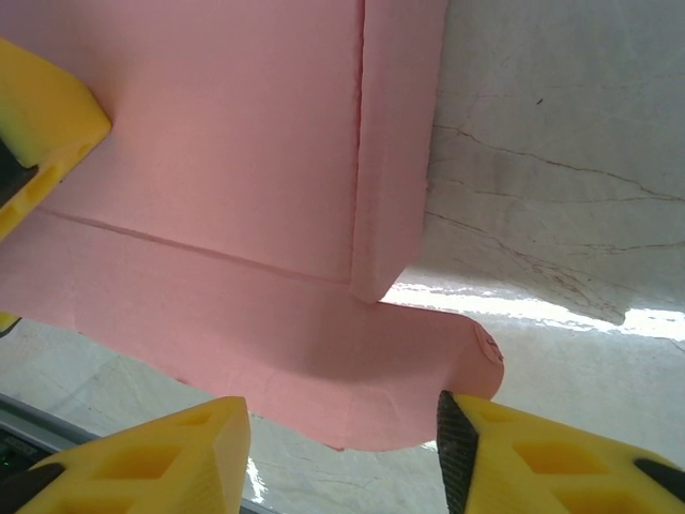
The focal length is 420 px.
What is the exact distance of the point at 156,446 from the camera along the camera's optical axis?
0.228ft

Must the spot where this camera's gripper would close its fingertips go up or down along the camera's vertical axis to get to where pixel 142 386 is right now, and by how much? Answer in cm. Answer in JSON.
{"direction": "down", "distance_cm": 3.7}

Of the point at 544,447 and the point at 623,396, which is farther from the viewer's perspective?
the point at 623,396

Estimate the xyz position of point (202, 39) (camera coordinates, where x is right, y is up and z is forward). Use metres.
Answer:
(-0.030, 0.049, 0.094)

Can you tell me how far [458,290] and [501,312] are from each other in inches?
0.53

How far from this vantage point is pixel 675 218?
9.5 cm

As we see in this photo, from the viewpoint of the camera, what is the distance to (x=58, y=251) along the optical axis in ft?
0.44

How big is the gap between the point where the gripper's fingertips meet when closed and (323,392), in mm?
12

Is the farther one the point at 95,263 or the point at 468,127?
the point at 95,263

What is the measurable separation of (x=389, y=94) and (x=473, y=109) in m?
0.04

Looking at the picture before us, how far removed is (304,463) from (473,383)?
12.6cm

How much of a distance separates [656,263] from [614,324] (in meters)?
0.02

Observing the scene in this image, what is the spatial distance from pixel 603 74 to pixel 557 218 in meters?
0.03

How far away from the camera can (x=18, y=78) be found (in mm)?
86

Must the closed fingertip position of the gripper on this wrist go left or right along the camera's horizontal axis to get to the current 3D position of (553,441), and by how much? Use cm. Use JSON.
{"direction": "right", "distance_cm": 3.4}

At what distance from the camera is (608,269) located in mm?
105

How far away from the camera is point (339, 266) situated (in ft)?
0.31

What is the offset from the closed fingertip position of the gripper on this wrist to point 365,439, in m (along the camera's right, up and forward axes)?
(0.006, -0.010, 0.012)

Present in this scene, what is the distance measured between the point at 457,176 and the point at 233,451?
0.283 feet

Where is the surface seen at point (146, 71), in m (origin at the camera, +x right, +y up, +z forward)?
(-0.047, 0.046, 0.103)

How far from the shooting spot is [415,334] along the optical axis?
3.66 inches

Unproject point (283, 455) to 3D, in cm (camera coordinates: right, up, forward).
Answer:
(-2.6, -9.3, 19.8)

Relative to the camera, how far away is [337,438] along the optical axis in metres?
0.11

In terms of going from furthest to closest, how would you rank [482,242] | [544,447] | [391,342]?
1. [482,242]
2. [391,342]
3. [544,447]

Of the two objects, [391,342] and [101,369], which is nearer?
[391,342]

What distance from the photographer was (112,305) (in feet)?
0.43

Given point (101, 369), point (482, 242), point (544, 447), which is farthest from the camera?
point (101, 369)
